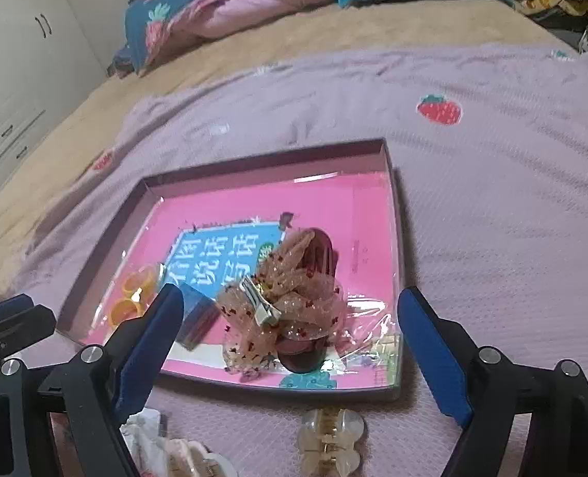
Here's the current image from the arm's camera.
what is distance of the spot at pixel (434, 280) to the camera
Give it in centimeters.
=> About 21.5 cm.
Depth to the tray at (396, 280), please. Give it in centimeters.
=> 20.9 cm, roughly.
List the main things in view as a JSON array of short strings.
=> ["dark-rimmed tray with pink bottom", "brownish-pink ruffled bow", "blue block-like object", "yellowish ring-shaped items", "beige ridged object", "grey cloth", "black gripper parts"]
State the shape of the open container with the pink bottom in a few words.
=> Rectangular with low sides
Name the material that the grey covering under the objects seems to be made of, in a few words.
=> Woven fabric
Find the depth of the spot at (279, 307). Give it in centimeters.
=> Roughly 19.7 cm from the viewpoint.
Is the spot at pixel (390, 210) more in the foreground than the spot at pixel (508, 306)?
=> nope
